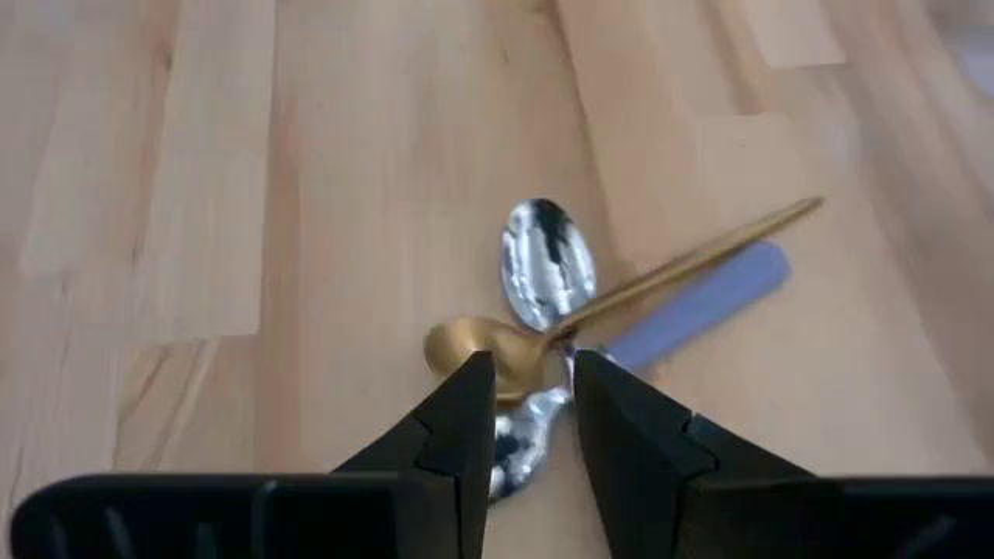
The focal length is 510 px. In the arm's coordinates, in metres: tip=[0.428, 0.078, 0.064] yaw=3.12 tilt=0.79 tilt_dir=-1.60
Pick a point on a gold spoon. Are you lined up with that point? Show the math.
Gold spoon: pixel (623, 288)
Going straight down, the gripper lands at: (522, 418)
Error right in the picture ≈ 0.040 m
Error up in the picture ≈ 0.050 m
Picture right, in the arm's axes = (cos(yaw), sin(yaw)) = (cos(3.12), sin(3.12)) = (-1.000, 0.022)
Picture up, in the arm's axes = (-sin(yaw), cos(yaw)) = (-0.022, -1.000)
Move = error right * picture right + error up * picture up = 0.040 * (-1.000, 0.022) + 0.050 * (-0.022, -1.000) = (-0.041, -0.049) m
Goal = tip + move = (0.428, 0.078) + (-0.041, -0.049) = (0.387, 0.029) m
Distance to move = sqrt((-0.041)^2 + (-0.049)^2) = 0.064 m
Lined up (within 0.02 m)? 0.064 >= 0.02, so no
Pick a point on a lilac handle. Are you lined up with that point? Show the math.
Lilac handle: pixel (701, 315)
Going straight down, the gripper lands at: (522, 418)
Error right in the picture ≈ 0.068 m
Error up in the picture ≈ 0.038 m
Picture right, in the arm's axes = (cos(yaw), sin(yaw)) = (cos(3.12), sin(3.12)) = (-1.000, 0.022)
Picture up, in the arm's axes = (-sin(yaw), cos(yaw)) = (-0.022, -1.000)
Move = error right * picture right + error up * picture up = 0.068 * (-1.000, 0.022) + 0.038 * (-0.022, -1.000) = (-0.069, -0.037) m
Goal = tip + move = (0.428, 0.078) + (-0.069, -0.037) = (0.359, 0.041) m
Distance to move = sqrt((-0.069)^2 + (-0.037)^2) = 0.078 m
Lined up (within 0.02 m)? 0.078 >= 0.02, so no
